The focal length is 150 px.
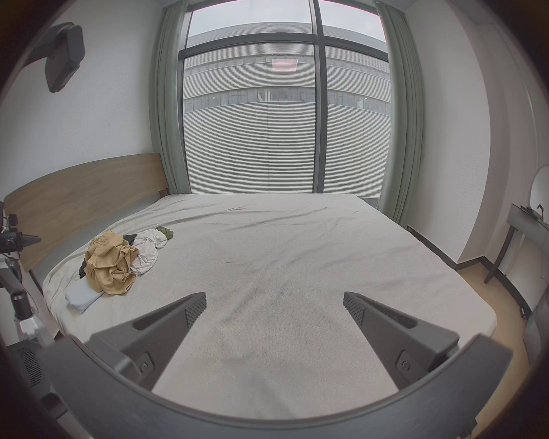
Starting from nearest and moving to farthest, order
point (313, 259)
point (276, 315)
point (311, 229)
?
1. point (276, 315)
2. point (313, 259)
3. point (311, 229)

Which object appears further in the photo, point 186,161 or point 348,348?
point 186,161

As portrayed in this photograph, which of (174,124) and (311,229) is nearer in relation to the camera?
(311,229)

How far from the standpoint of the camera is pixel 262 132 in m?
1.322

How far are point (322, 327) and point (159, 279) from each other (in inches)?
20.19

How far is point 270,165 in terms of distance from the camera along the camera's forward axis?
4.736ft

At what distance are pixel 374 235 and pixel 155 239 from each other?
3.386 ft

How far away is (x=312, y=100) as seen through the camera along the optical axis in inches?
46.52

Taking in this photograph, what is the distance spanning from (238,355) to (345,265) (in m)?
0.411

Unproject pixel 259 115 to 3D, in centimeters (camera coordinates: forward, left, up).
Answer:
(125.6, 14.2, 101.2)

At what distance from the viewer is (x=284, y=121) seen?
127.7cm

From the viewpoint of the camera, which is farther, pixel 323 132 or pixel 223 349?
pixel 323 132

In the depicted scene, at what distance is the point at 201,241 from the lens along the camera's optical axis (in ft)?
2.026

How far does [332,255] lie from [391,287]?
231mm

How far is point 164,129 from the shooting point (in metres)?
1.098

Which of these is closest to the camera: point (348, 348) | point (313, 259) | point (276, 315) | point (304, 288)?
point (348, 348)

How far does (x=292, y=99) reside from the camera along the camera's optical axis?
118.7cm

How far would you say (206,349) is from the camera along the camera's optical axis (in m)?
0.233

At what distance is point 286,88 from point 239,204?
1.221 m

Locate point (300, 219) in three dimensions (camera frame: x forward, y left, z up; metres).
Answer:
(0.812, -0.145, 0.002)

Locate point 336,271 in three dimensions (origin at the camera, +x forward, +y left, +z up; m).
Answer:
(0.442, -0.203, -0.165)

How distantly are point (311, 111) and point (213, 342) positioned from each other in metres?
1.724

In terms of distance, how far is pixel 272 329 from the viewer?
0.283 m
